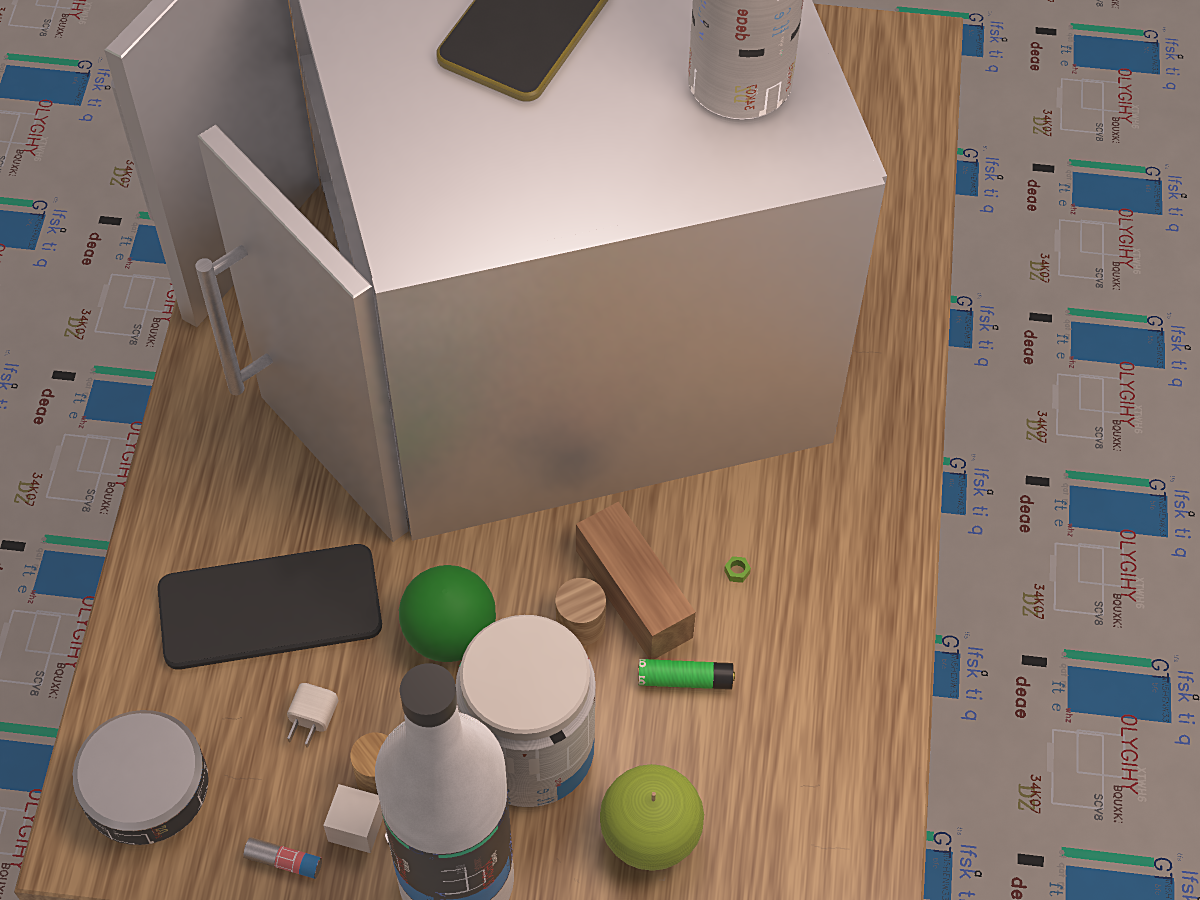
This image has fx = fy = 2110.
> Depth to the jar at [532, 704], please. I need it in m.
1.32
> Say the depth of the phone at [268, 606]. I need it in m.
1.48
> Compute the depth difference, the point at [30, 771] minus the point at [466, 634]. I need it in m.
0.88
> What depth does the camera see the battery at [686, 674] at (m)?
1.44
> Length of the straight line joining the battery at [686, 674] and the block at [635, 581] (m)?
0.07
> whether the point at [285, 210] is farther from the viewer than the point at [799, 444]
no
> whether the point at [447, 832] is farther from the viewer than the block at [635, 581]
no
